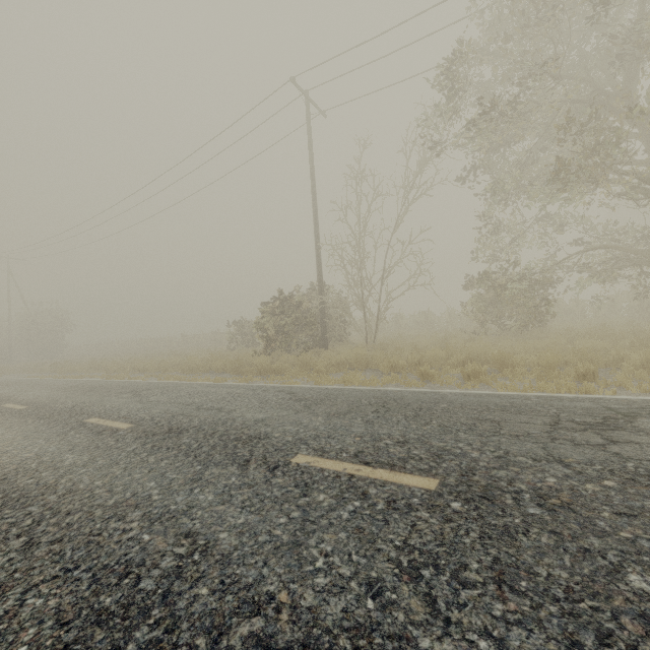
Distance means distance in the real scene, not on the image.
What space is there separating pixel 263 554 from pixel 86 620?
0.97m

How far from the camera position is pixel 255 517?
2512mm

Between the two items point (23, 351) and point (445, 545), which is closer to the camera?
point (445, 545)

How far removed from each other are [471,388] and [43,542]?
22.0ft

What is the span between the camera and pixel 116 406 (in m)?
7.14

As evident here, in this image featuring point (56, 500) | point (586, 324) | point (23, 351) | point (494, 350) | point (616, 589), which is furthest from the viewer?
point (23, 351)

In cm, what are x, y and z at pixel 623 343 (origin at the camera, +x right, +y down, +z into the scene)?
(823, 52, 898)

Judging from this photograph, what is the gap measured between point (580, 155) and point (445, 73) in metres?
4.21

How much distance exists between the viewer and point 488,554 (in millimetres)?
1907

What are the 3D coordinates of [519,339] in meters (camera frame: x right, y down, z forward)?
(7.11, 0.54, 11.88)

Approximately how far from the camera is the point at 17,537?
8.58 feet

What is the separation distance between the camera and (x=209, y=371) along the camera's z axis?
13.9 meters

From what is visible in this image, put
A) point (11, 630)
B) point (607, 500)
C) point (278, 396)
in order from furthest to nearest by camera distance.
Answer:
point (278, 396) > point (607, 500) > point (11, 630)

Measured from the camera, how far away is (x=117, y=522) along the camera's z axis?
265cm

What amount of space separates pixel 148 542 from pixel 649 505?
3473 mm

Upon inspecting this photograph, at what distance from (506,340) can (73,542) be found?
12.4 metres

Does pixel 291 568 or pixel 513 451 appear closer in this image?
pixel 291 568

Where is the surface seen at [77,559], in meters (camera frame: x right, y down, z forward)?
(-1.73, 1.64, 2.28)

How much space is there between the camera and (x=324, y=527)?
2303 mm

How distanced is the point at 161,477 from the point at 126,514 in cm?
62

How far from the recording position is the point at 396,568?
73.9 inches

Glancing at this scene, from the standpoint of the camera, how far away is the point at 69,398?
29.0ft

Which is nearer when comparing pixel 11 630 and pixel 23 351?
pixel 11 630
